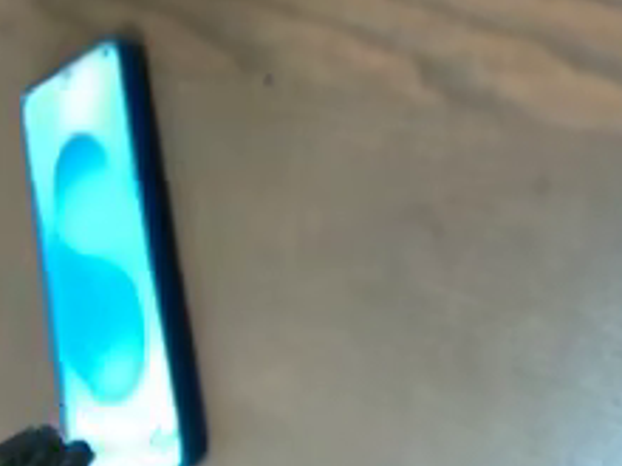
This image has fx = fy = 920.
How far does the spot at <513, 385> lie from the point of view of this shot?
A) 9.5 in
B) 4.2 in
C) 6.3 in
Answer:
A)
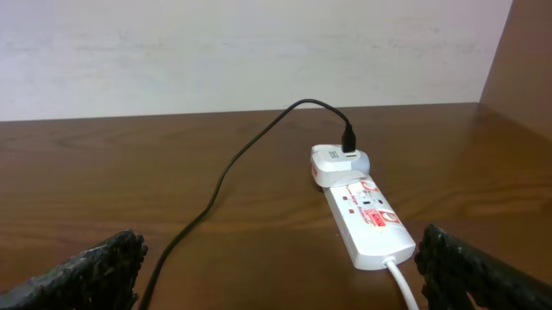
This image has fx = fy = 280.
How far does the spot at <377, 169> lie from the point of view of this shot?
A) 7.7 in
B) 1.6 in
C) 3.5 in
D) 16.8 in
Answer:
D)
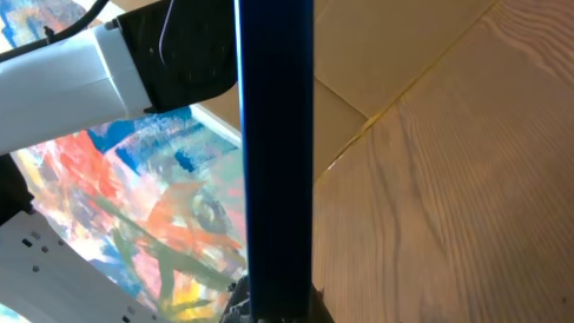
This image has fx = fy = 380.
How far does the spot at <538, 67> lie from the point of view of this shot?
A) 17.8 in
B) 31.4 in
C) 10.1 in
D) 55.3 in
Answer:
A)
